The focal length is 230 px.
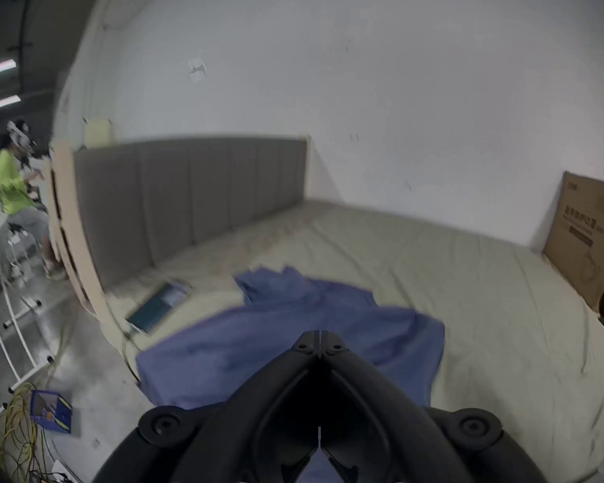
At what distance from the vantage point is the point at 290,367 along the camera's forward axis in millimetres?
77

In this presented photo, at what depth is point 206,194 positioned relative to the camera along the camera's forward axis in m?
0.661

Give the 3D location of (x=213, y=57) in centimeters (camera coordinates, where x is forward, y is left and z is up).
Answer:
(132.5, 74.9, 145.3)

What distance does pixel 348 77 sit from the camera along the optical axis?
100.8 centimetres

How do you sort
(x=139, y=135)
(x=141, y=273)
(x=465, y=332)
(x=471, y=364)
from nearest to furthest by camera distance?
(x=471, y=364) → (x=465, y=332) → (x=141, y=273) → (x=139, y=135)

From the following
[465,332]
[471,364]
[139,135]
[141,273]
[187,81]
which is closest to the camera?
[471,364]

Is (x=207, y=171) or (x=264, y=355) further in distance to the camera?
(x=207, y=171)

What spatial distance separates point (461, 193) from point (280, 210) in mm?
939

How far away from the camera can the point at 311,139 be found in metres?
1.236

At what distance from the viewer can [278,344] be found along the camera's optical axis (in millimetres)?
364

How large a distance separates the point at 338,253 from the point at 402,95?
90.6cm

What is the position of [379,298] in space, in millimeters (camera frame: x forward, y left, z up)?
(494, -177, -135)

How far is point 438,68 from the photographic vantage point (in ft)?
2.548

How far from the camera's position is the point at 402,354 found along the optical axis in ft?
1.053

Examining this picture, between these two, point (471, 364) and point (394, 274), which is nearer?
point (471, 364)

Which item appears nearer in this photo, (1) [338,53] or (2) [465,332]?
(2) [465,332]

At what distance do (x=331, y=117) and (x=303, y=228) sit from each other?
2.307ft

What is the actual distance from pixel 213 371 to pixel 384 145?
1187 millimetres

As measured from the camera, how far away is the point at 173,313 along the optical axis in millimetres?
413

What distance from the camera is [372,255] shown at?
0.699 m

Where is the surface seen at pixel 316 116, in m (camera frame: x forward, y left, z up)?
(1.173, -0.071, 0.719)

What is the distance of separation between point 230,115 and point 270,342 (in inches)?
62.80

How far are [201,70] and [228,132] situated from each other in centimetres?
69.5
